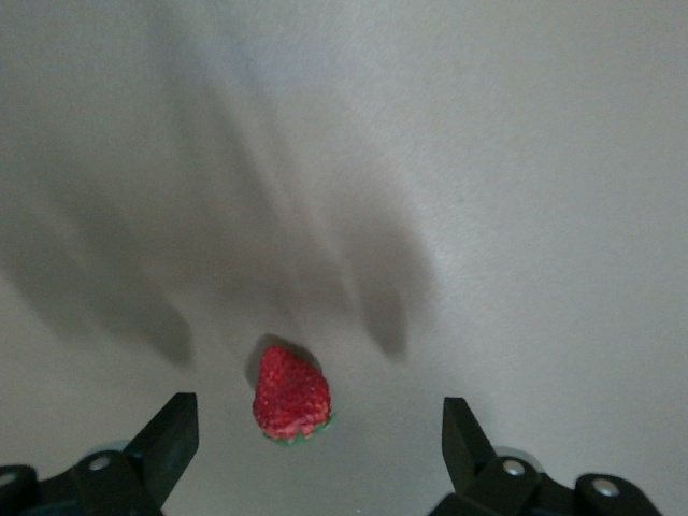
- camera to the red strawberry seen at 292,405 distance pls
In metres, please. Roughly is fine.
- Approximately 0.16 metres.
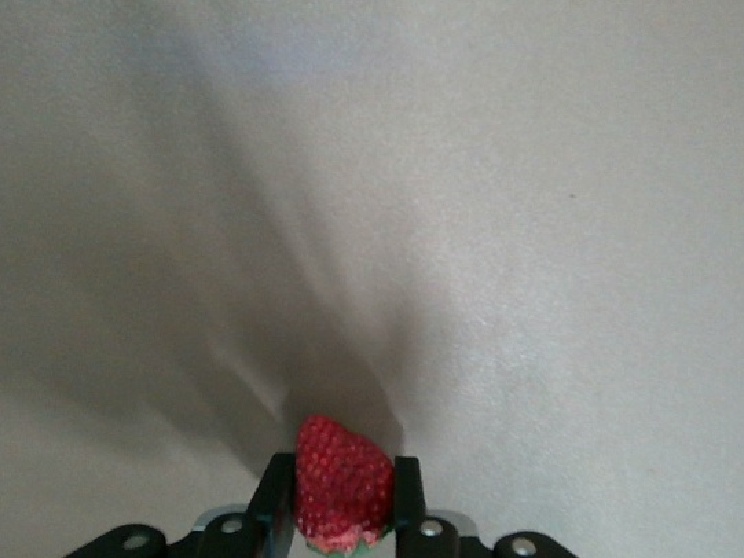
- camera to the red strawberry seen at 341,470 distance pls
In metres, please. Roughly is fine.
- Approximately 0.14 metres.
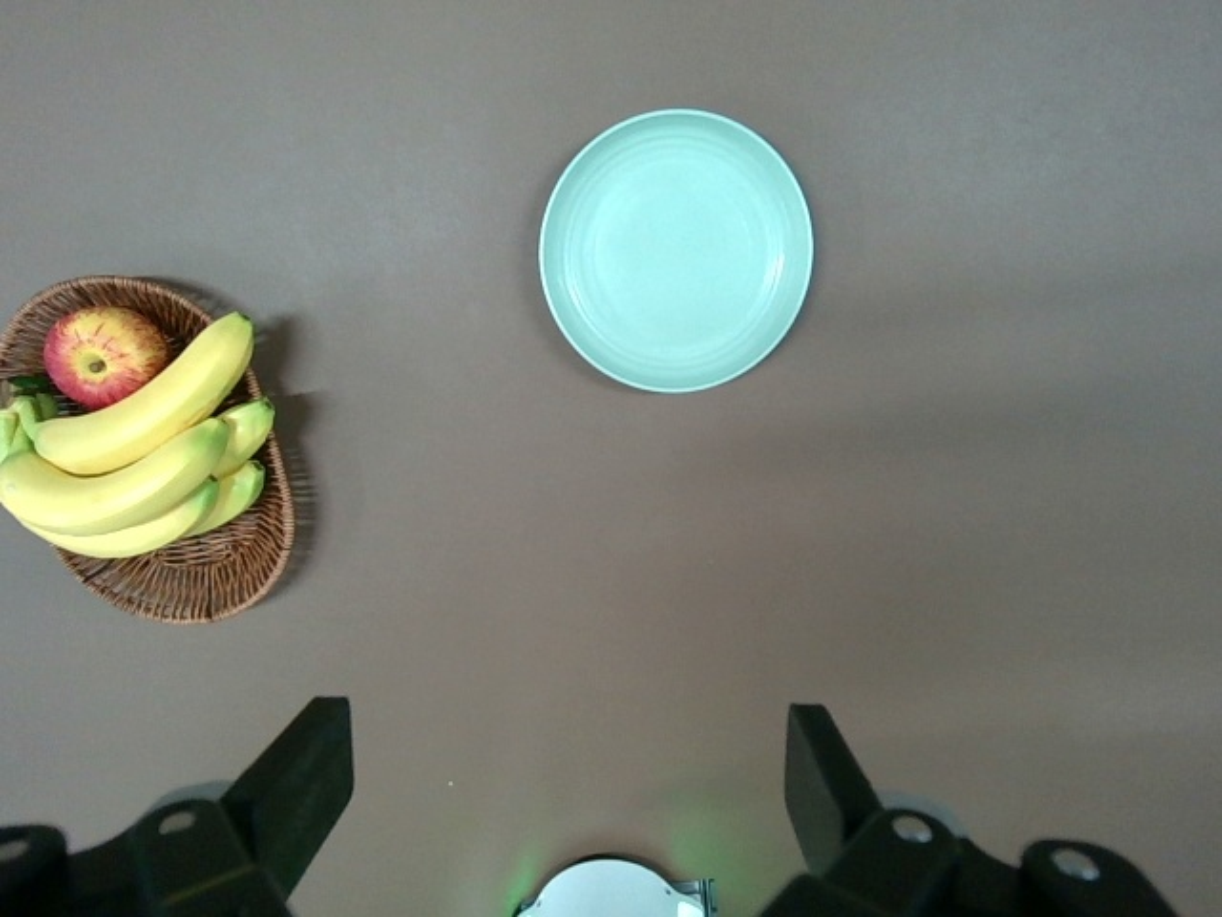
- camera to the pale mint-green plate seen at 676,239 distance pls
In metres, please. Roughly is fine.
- Approximately 0.55 metres.
